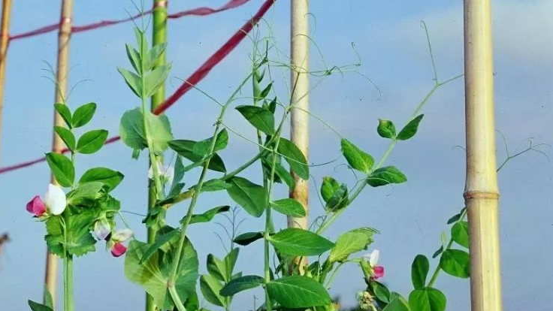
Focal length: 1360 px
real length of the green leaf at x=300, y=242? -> 0.051 m
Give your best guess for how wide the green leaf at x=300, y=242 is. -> 0.022 m
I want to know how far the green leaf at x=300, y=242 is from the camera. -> 1.069 m
